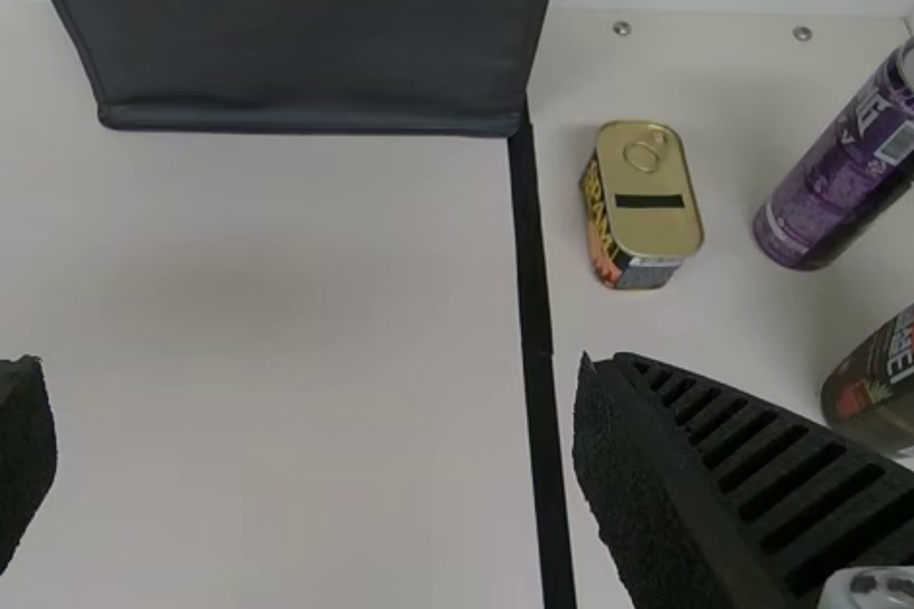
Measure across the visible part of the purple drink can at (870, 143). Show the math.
Physical size ≈ 5.4 cm
Opposite edges: (843, 111), (909, 188)
Size in the image = √((909 - 843)² + (188 - 111)²) = 101 px
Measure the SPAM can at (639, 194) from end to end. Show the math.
Physical size ≈ 10.8 cm
Opposite edges: (630, 121), (652, 287)
Size in the image = √((652 - 630)² + (287 - 121)²) = 167 px
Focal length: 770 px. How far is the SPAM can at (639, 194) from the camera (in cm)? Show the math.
Depth = focal length · physical size / size in the image = 770 · 10.8 / 167 = 49.8 cm
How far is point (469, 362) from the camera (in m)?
0.47
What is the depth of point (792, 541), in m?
0.08
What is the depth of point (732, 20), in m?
0.59
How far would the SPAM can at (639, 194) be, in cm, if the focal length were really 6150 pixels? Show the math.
Depth = focal length · physical size / size in the image = 6150 · 10.8 / 167 = 397.7 cm
